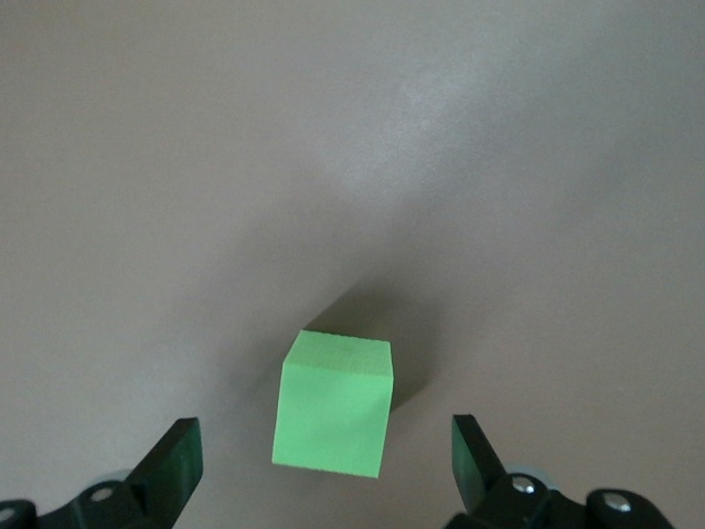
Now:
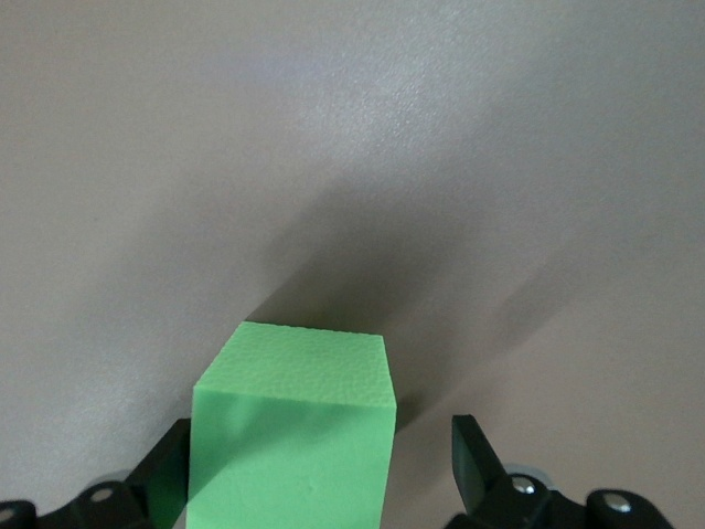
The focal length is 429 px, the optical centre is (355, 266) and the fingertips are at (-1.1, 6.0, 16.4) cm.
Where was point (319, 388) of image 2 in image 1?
[350, 367]
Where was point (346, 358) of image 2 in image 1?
[366, 353]
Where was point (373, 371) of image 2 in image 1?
[382, 361]
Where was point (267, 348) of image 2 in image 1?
[319, 346]
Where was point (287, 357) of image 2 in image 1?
[331, 351]
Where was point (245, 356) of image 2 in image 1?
[307, 349]
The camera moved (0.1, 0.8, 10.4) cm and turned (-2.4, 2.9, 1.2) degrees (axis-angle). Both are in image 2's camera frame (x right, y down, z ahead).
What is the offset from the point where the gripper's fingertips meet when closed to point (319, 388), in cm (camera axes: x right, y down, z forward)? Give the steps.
In image 1: (350, 367)
Lens distortion: small
Corrected for the turn = (350, 367) rotated by (2.4, -2.9, -1.2) degrees = (330, 349)
Parallax in y = 349 - 388 = -39 px
Pixels from centre = 349 - 266 = 83 px
Depth = (focal length * move down - pixels from centre * move ahead) / parallax = (429 * 0.8 - 83 * 10.4) / (-39) = (343.2 - 863.2) / (-39) = -520 / (-39) = 13.3 cm
Right of the camera = (x - centre x) * depth / focal length = (319 - 355) * 13.3 / 429 = -1.1 cm
Down from the camera = (y - centre y) * depth / focal length = (388 - 266) * 13.3 / 429 = 3.8 cm
Offset = (right, down, depth) - fingertips = (-1.1, 3.8, 13.3) - (-1.1, 6.0, 16.4) = (0.0, -2.2, -3.1) cm
Between the fingers? no
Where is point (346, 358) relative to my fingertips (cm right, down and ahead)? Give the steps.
In image 1: (366, 353)
Lens distortion: small
Corrected for the turn = (366, 353) rotated by (2.4, -2.9, -1.2) degrees = (346, 334)
Parallax in y = 334 - 358 = -24 px
Pixels from centre = 334 - 266 = 68 px
Depth = (focal length * move down - pixels from centre * move ahead) / parallax = (429 * 0.8 - 68 * 10.4) / (-24) = (343.2 - 707.2) / (-24) = -364 / (-24) = 15.2 cm
Right of the camera = (x - centre x) * depth / focal length = (346 - 355) * 15.2 / 429 = -0.3 cm
Down from the camera = (y - centre y) * depth / focal length = (358 - 266) * 15.2 / 429 = 3.3 cm
Offset = (right, down, depth) - fingertips = (-0.3, 3.3, 15.2) - (-1.1, 6.0, 16.4) = (0.8, -2.7, -1.2) cm
Between the fingers? no
